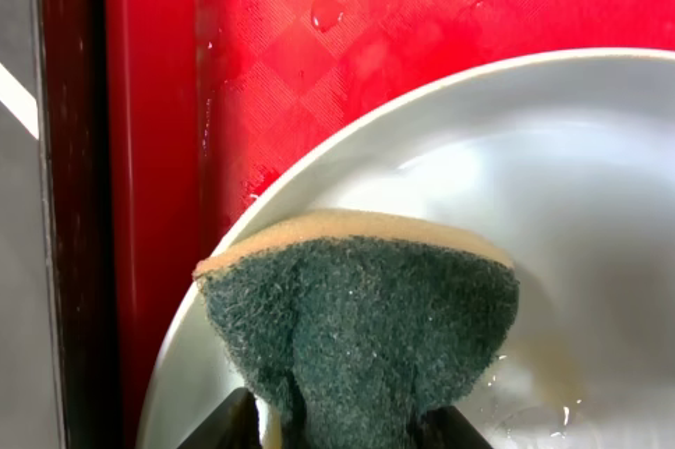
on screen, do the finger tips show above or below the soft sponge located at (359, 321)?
below

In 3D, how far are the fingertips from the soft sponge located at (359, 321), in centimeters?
2.4 cm

